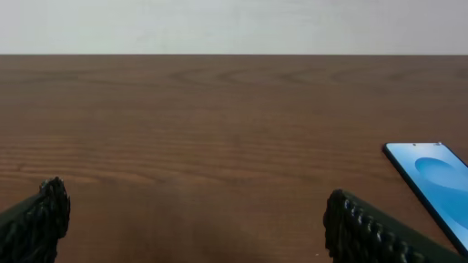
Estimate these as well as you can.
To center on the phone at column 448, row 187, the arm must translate right.
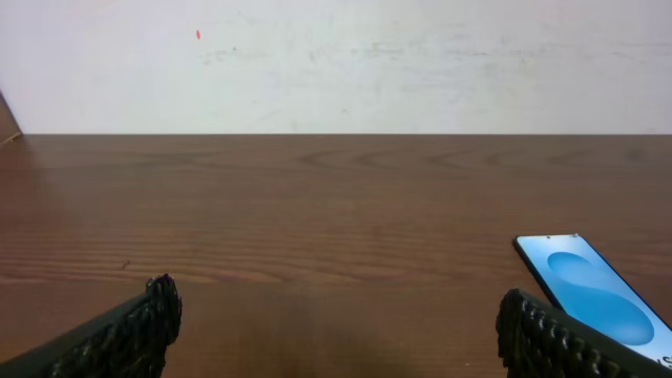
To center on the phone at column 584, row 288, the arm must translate right.
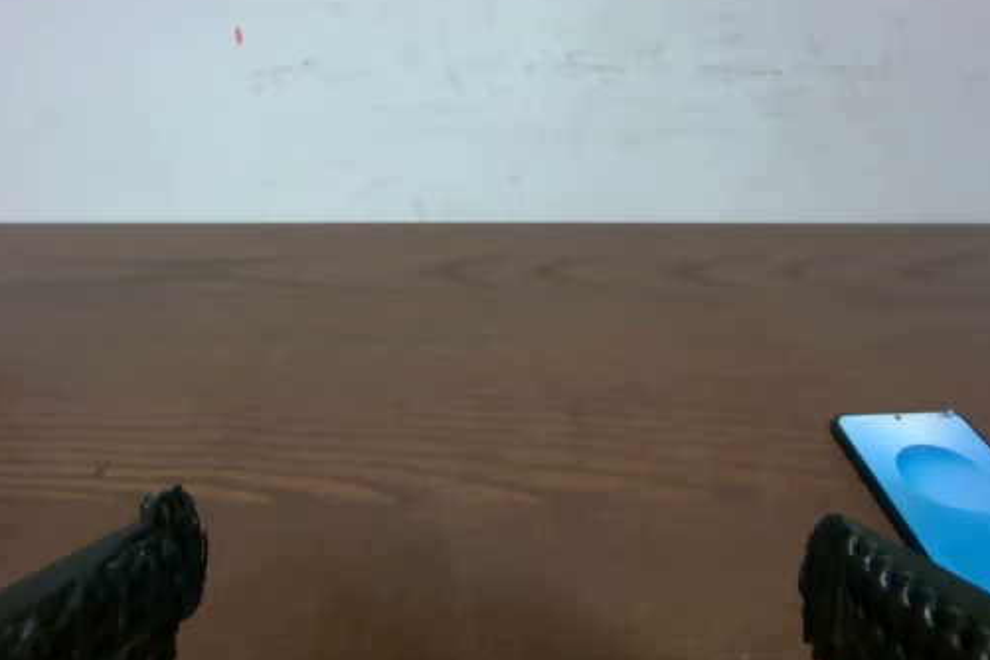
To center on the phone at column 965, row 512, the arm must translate right.
